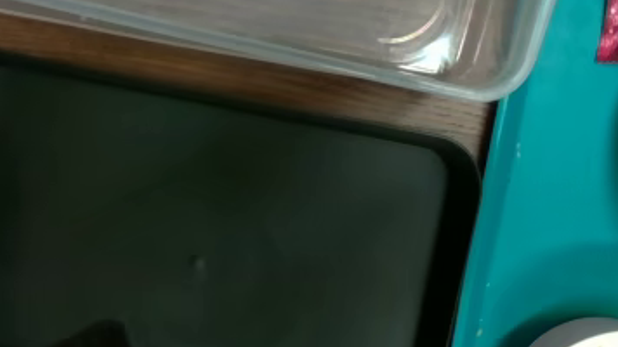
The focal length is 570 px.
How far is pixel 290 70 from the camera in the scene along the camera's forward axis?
0.302 metres

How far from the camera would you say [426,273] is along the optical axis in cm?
30.9

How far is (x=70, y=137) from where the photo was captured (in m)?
0.319

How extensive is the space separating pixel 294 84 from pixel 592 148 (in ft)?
0.541

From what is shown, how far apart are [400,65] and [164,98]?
12.5cm

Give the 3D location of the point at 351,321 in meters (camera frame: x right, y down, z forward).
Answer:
(0.025, 0.082, 0.317)

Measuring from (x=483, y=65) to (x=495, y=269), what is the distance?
0.112m

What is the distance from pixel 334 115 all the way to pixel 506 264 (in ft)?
0.409

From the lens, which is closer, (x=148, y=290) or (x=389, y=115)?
(x=389, y=115)

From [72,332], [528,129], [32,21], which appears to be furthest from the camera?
[72,332]

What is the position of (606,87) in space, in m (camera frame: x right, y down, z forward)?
(0.160, -0.046, 0.280)

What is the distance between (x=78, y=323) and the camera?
334 mm

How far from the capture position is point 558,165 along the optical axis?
0.289m

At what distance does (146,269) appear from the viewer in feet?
1.067

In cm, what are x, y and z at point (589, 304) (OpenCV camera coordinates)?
(15.7, 7.4, 29.8)

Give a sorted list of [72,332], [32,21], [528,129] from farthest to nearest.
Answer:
[72,332] → [32,21] → [528,129]

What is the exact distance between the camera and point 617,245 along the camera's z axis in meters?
0.292

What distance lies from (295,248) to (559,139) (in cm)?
15.5

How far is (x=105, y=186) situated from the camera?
0.321m

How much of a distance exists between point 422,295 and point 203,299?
4.72 inches

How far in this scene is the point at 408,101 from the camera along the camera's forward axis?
0.976ft

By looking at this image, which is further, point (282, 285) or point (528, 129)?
point (282, 285)
